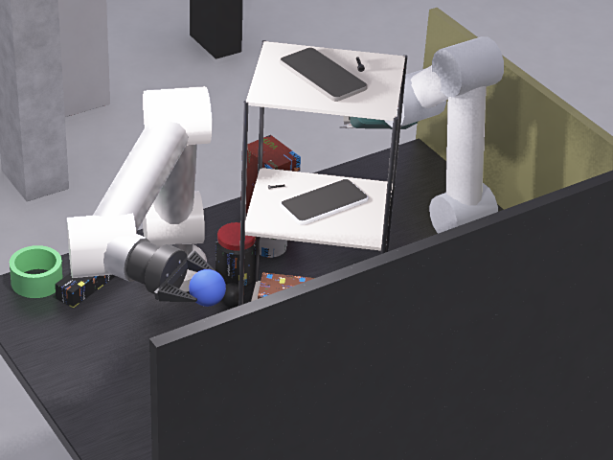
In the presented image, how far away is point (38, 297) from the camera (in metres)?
2.80

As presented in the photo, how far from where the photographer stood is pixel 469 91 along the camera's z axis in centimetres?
270.3

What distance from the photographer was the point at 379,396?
2326 millimetres

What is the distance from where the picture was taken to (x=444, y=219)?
2.84 meters

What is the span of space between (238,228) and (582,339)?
2.202ft

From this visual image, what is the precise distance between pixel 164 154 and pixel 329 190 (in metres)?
0.31

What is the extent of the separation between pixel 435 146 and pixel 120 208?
0.99 m

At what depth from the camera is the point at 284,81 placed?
2.45 metres

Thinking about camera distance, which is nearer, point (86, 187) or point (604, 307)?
point (604, 307)

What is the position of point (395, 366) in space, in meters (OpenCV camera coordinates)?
(0.133, 0.205, 2.307)

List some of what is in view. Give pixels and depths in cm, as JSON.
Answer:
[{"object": "phone", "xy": [323, 74], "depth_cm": 246.1}]

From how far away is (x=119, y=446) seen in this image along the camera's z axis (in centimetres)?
251.1

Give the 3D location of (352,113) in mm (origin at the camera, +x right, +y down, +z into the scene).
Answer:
(72, -181, 2388)

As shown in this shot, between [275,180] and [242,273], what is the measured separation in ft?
0.60

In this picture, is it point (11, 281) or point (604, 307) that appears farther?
point (11, 281)

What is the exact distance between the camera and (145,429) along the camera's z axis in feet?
8.34

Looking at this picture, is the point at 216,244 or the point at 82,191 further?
the point at 82,191

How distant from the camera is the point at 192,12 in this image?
201.63 inches
